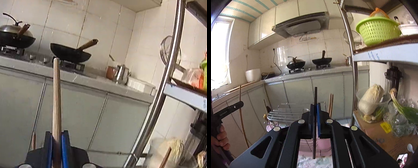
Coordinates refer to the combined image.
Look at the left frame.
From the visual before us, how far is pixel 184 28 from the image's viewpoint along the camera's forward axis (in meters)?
1.04

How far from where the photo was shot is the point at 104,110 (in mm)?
1096

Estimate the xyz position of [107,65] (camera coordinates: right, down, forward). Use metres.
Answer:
(0.047, -0.184, 1.676)

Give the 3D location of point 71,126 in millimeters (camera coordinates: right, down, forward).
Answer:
(-199, 267, 1029)

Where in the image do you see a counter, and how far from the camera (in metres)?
[15,61], 0.812 metres

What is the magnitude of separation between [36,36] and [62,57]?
1.348ft

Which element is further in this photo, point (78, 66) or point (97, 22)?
point (97, 22)

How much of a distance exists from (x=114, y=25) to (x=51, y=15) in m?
0.64

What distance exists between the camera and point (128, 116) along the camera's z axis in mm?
1189

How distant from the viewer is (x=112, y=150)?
3.964ft

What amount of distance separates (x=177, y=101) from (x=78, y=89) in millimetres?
652

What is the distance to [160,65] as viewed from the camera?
1254mm

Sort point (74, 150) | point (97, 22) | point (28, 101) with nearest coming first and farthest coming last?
1. point (74, 150)
2. point (28, 101)
3. point (97, 22)

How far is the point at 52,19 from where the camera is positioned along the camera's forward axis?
4.552 feet

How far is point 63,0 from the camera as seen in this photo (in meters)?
1.39

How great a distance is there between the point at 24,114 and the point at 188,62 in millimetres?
1072

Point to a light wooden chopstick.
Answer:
(56, 99)

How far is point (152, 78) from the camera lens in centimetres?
131.7

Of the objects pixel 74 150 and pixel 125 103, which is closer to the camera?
pixel 74 150
